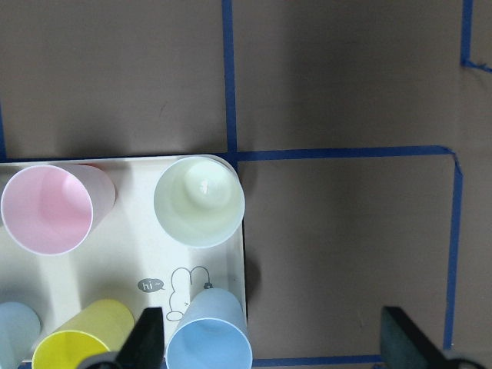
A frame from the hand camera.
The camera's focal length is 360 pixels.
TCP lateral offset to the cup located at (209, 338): Left 5.6cm.
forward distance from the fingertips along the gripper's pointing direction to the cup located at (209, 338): 21.3cm.
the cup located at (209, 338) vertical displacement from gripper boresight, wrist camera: Down 13.3cm.
